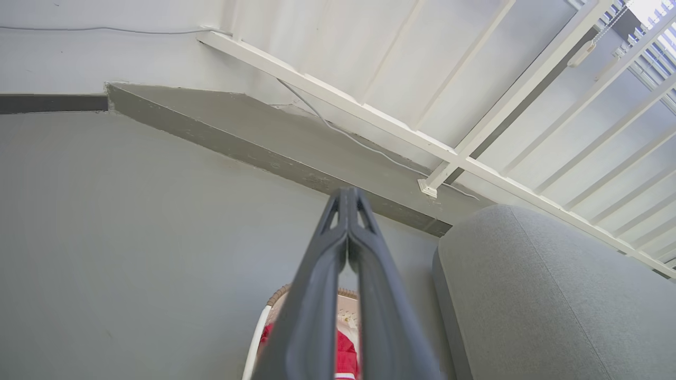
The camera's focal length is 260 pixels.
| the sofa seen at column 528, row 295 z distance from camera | 43.9 cm |
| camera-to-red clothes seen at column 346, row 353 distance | 41.3 cm |
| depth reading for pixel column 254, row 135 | 72.4 cm |
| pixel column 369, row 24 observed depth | 80.9 cm |
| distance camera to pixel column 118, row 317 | 37.9 cm |
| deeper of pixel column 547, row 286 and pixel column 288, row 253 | Pixel column 288, row 253 |
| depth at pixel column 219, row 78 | 77.4 cm |
